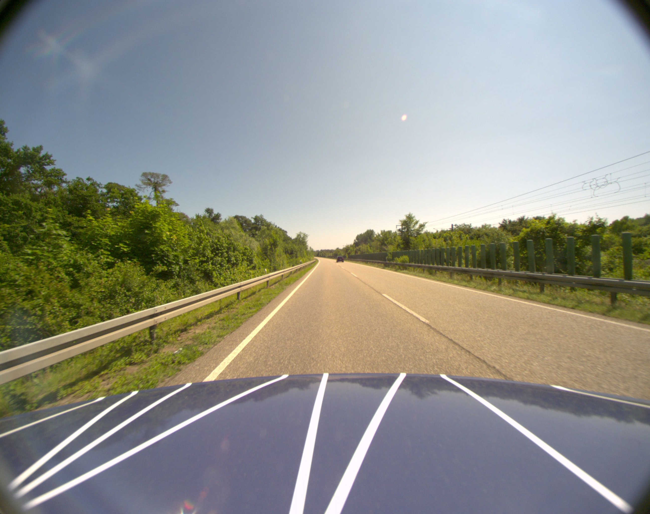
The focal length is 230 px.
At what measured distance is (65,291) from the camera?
591cm

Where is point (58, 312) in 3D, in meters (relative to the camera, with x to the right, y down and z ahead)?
(-6.23, 1.23, 5.32)

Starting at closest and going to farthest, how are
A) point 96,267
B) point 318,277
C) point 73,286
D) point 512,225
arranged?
point 73,286 → point 96,267 → point 318,277 → point 512,225

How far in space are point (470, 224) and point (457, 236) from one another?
62.3 metres

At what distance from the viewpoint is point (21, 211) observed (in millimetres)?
20017

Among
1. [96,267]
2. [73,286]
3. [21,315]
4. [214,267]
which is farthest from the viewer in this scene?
[214,267]

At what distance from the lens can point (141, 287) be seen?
655cm

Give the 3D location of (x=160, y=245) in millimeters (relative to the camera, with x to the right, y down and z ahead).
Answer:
(-6451, -555, 8897)

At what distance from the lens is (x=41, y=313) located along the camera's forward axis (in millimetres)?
4718

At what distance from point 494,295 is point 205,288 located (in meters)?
12.8

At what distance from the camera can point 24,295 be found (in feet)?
15.6

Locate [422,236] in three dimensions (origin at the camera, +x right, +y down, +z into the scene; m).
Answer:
(11.62, -2.82, 27.42)

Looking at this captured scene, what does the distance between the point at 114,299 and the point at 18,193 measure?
27817mm

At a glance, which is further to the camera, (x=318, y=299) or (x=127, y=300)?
(x=318, y=299)

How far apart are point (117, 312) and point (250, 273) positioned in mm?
11275

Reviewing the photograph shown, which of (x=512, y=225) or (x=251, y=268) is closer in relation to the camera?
(x=251, y=268)

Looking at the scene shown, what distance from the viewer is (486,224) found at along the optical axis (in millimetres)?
67718

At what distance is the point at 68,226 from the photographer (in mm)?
30107

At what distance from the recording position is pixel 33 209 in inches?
808

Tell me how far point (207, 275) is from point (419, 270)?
15731 mm

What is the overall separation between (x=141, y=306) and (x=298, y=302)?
472 cm

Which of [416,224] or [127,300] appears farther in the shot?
[416,224]

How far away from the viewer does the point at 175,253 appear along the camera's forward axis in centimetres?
1010
